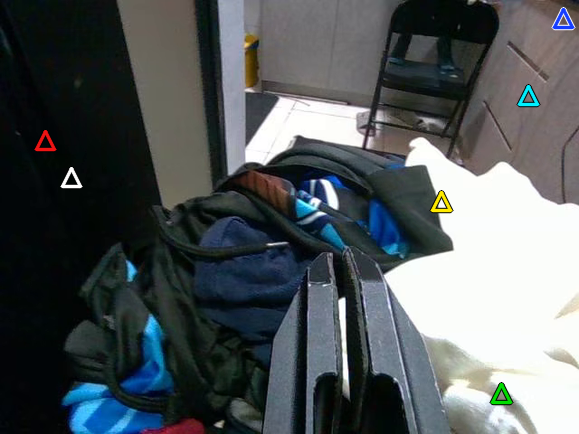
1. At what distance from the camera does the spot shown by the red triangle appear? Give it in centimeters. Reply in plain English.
Close to 21.8 centimeters.
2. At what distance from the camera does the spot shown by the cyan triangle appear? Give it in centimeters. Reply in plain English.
111.5 centimeters.
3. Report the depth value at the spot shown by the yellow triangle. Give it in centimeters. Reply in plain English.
About 22.1 centimeters.
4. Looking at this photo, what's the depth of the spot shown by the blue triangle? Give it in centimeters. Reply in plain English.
I'd say 101.5 centimeters.
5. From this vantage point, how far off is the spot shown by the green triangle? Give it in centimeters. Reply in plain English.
Close to 10.5 centimeters.
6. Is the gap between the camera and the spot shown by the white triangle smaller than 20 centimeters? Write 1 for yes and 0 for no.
0
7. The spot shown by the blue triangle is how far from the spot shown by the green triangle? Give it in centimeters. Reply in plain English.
Around 129.5 centimeters.
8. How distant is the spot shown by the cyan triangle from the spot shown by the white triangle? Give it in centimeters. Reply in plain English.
It's about 128.4 centimeters.
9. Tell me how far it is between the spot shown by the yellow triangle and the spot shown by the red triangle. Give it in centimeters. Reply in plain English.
24.1 centimeters or so.
